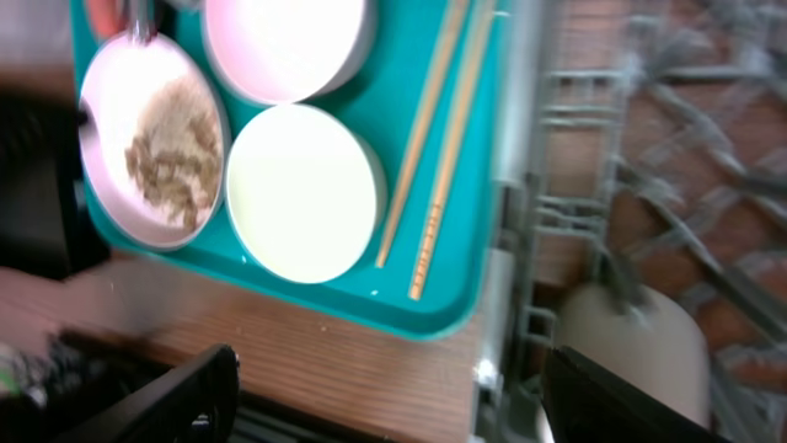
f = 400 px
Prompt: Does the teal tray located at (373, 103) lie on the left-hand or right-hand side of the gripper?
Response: Left.

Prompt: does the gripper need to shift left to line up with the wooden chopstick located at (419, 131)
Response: No.

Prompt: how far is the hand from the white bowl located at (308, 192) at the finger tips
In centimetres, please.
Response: Roughly 18.5 cm.

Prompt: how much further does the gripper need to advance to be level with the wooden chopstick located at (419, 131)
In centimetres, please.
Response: Roughly 20.1 cm.

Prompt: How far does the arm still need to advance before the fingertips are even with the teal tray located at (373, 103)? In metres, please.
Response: Roughly 0.221 m.

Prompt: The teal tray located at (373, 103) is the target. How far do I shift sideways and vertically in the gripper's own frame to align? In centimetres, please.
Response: Left: 1.4 cm, up: 2.8 cm.

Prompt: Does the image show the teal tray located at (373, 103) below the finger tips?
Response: No.

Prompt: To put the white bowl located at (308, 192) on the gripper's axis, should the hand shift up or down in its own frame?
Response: Down.

